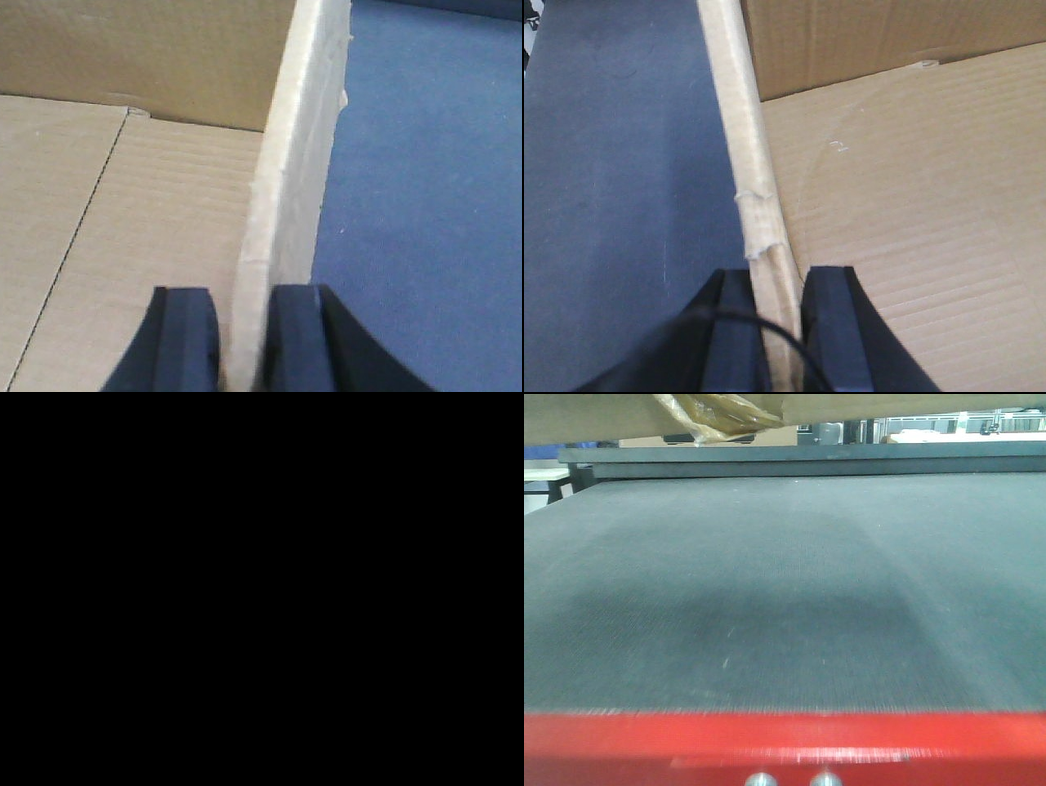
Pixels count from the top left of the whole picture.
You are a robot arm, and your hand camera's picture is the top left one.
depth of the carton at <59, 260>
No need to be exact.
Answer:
Approx. 31 centimeters.
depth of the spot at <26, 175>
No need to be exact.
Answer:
Approx. 35 centimeters.
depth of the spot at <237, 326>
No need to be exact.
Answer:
Approx. 9 centimeters.
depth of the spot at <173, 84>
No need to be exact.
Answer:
Approx. 32 centimeters.
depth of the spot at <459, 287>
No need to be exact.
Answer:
Approx. 53 centimeters.
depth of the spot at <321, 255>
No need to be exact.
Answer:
Approx. 49 centimeters.
